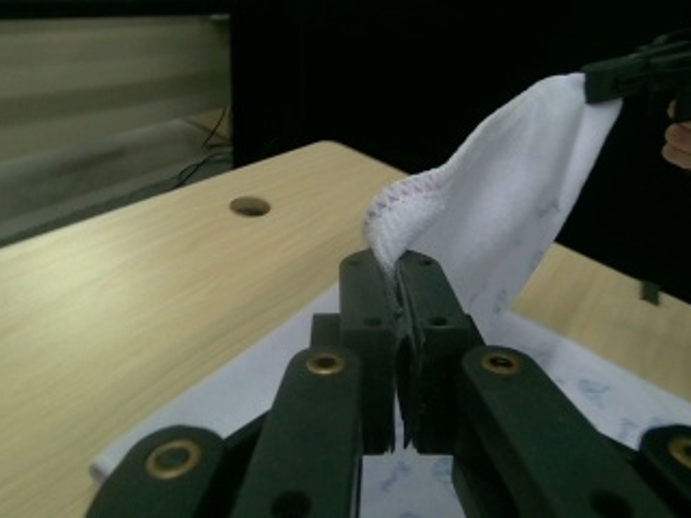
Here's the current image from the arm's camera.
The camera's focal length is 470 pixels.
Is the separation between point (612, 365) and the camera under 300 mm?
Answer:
Nope
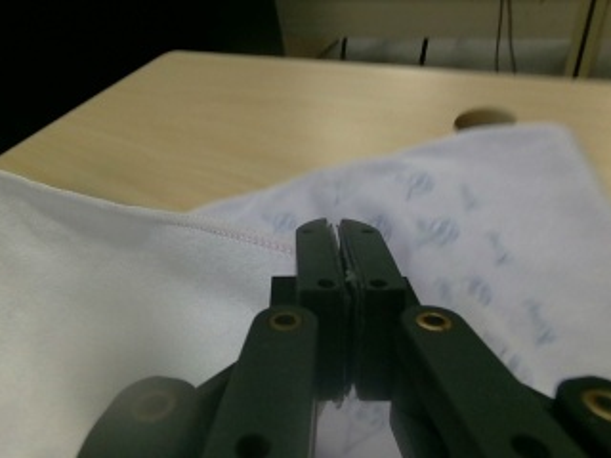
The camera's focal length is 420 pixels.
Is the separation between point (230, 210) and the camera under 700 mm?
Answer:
Yep
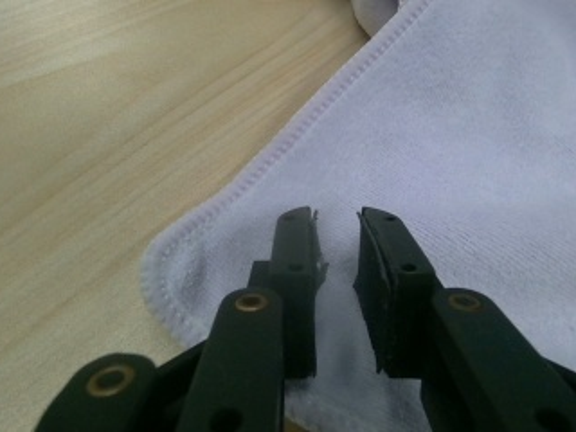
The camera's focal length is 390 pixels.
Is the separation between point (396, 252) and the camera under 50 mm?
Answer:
Nope
